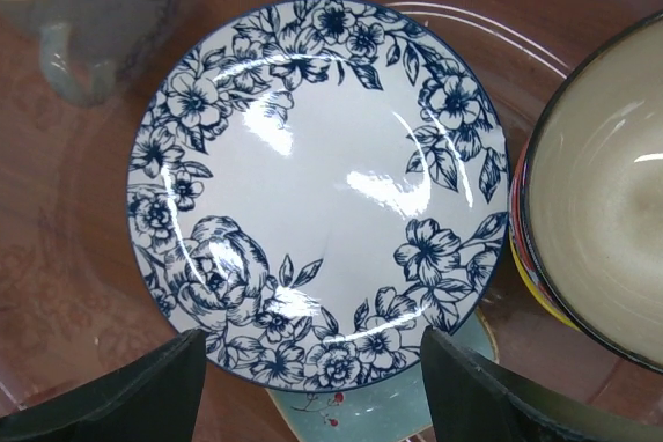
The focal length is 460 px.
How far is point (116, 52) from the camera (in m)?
0.293
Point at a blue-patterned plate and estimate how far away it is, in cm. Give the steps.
Position in the image: (318, 190)
Endpoints: (177, 64), (497, 356)
Size in pixels = sqrt((497 - 177)^2 + (356 - 64)^2) = 433 px
Actual size: about 24.7 cm
Distance = focal length * actual size / size in pixels = 460 * 24.7 / 433 = 26.2 cm
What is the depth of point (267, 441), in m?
0.318
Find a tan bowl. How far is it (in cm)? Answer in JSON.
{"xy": [619, 196], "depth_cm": 19.1}
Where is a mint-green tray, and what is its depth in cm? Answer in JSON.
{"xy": [399, 421], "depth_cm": 27.7}
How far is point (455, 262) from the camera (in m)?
0.247
